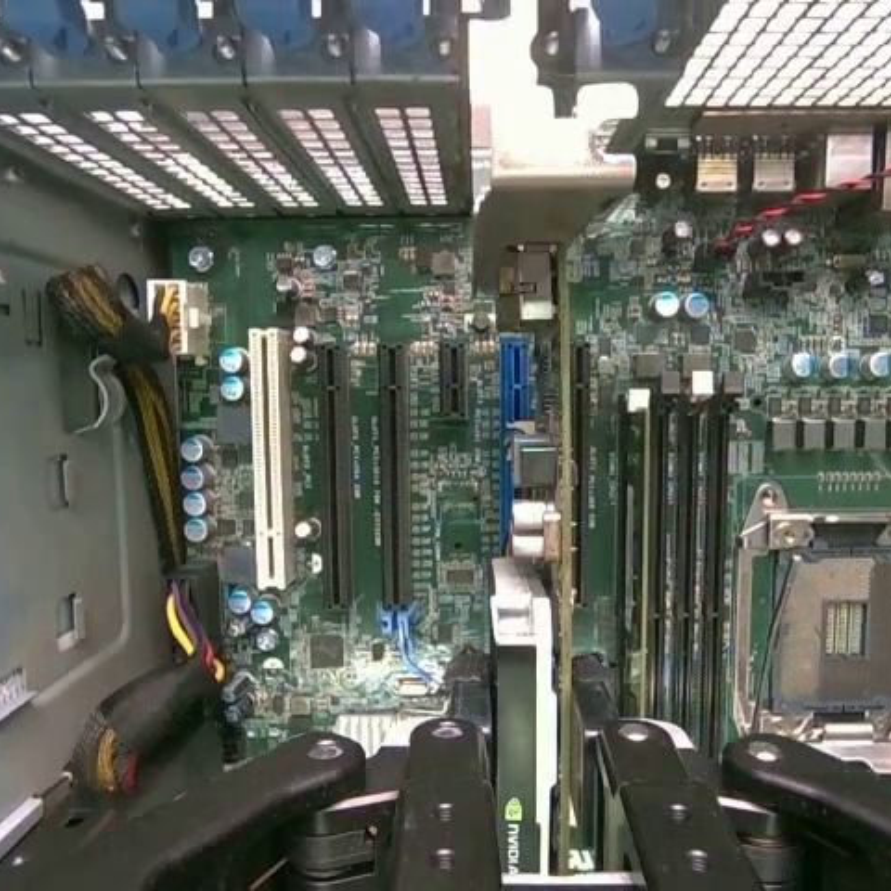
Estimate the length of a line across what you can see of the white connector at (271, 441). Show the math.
True span ~ 8.4 cm
Edge pixels: (268, 329), (275, 586)
Span in the image = sqrt((275 - 268)**2 + (586 - 329)**2) = 257 px
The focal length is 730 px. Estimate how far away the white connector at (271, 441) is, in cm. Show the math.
Depth = focal length * true span / span in the image = 730 * 8.4 / 257 = 23.9 cm
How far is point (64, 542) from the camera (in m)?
0.195
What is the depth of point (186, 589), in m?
0.229
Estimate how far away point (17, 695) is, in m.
0.175
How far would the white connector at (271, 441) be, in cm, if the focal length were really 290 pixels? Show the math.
Depth = focal length * true span / span in the image = 290 * 8.4 / 257 = 9.5 cm
